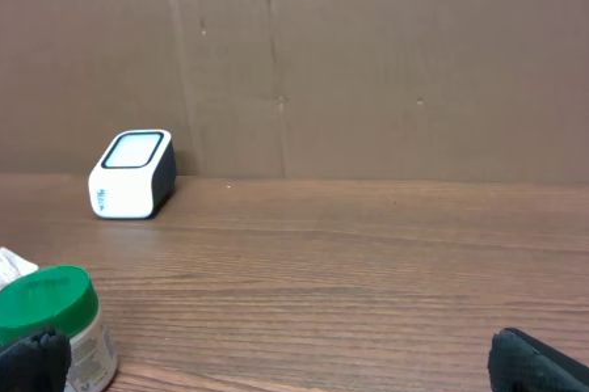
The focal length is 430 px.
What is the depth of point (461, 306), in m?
0.370
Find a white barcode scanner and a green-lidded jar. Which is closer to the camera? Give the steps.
White barcode scanner: pixel (131, 176), depth ~ 54.9 cm
Green-lidded jar: pixel (50, 299), depth ~ 28.5 cm
Compare the depths: 28.5 < 54.9
Closer: green-lidded jar
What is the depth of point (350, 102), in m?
0.588
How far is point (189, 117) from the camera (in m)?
0.659
